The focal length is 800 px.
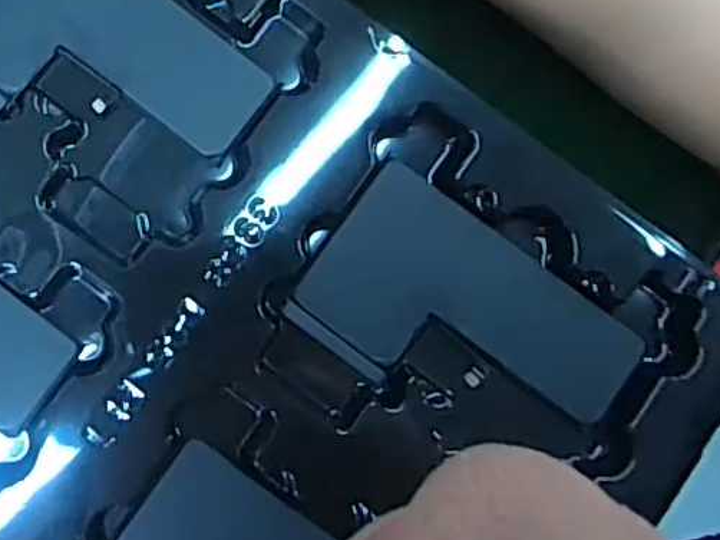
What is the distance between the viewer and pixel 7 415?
8.49 inches

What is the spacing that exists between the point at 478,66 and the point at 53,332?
205 mm

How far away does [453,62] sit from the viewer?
1.115ft

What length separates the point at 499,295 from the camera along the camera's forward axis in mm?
256

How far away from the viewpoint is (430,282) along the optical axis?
25.0 centimetres

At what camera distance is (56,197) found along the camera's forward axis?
22.2cm

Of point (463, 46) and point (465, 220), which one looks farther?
point (463, 46)

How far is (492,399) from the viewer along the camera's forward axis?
10.11 inches

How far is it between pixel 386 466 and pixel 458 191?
84 millimetres

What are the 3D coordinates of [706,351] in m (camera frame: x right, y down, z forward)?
(0.098, 0.022, 0.260)

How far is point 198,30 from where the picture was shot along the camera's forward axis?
235 millimetres

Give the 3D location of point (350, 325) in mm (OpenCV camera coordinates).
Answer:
(-4, 16, 245)

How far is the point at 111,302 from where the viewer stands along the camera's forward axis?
0.225 metres

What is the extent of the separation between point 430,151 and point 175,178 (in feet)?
0.257

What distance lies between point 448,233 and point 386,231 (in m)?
0.019

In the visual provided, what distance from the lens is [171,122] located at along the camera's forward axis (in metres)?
0.232

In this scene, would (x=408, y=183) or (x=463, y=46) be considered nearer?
(x=408, y=183)

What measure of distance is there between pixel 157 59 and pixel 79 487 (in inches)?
4.97

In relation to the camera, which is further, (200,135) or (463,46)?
(463,46)

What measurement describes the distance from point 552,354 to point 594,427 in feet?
0.079

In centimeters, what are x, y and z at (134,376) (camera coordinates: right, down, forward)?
(-6.5, 3.0, 22.3)
